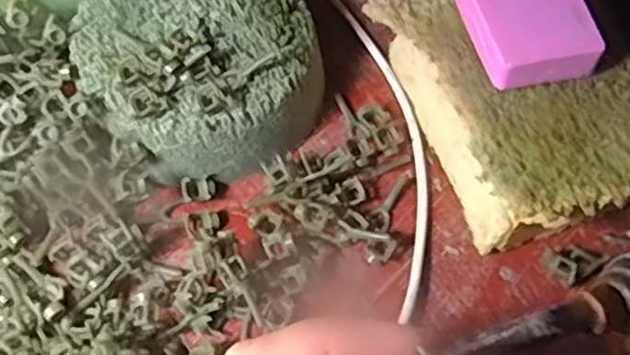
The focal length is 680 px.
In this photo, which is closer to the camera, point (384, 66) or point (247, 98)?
point (247, 98)

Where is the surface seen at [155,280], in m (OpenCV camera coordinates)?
(-0.063, 0.040, 0.279)

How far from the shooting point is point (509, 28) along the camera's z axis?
26.3cm

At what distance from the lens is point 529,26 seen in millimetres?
265

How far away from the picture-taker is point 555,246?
0.957ft

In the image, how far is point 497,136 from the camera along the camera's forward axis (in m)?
0.265

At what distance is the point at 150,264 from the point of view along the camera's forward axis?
28.3cm

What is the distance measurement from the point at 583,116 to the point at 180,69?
0.161 metres

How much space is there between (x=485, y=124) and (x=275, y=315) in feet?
0.361

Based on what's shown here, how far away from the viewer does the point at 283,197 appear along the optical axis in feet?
0.928

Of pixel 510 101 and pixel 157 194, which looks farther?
pixel 157 194

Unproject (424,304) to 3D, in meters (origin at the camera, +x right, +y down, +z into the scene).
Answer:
(0.044, 0.049, 0.278)

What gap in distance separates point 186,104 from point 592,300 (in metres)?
0.164

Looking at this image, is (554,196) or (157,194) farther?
(157,194)

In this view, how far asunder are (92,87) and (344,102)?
0.111m

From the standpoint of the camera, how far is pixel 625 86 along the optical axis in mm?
276

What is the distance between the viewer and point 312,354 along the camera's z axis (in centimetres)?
18.2

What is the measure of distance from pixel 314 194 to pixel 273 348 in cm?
11.7

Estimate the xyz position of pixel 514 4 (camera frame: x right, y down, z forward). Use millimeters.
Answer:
(81, -70, 269)

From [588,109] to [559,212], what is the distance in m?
0.046

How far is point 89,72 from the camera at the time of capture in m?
0.277
